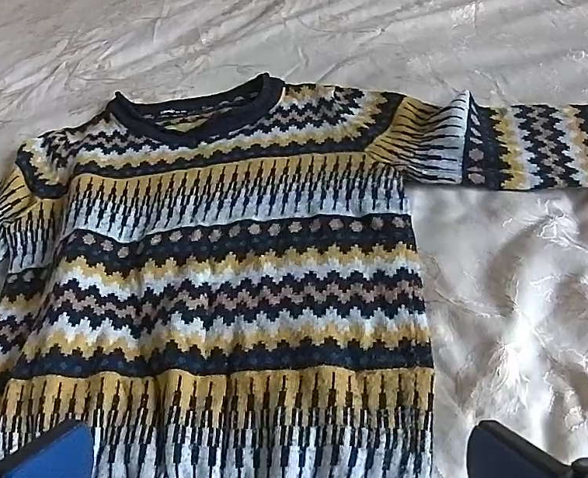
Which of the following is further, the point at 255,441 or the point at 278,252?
the point at 278,252

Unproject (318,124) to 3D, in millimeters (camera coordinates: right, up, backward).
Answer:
(24, 112, -556)

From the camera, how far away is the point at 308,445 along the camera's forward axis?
1.088 feet

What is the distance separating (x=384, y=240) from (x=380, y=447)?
0.535 ft

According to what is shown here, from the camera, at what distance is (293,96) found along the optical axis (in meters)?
0.59

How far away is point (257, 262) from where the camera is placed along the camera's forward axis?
1.434ft

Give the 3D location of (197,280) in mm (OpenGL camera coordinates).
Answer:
(-73, -31, -432)

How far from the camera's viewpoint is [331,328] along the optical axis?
0.38 m

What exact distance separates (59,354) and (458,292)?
0.28 metres

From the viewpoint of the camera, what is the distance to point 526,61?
1.917ft

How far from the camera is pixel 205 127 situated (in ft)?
1.88

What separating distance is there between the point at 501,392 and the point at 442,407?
0.129 ft

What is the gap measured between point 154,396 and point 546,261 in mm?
295

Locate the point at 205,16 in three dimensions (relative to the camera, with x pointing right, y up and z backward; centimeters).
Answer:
(-12.9, 33.0, -80.2)

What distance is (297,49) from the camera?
0.68 metres

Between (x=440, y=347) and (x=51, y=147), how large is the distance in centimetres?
45.6

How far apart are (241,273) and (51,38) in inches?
25.95

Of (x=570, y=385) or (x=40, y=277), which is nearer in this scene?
(x=570, y=385)

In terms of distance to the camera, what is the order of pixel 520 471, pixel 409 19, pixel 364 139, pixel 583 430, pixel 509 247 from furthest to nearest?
pixel 409 19
pixel 364 139
pixel 509 247
pixel 583 430
pixel 520 471

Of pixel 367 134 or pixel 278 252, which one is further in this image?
pixel 367 134

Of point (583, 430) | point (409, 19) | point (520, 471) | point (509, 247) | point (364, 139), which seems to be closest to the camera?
point (520, 471)

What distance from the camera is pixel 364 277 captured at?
1.347ft

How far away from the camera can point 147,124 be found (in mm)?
593
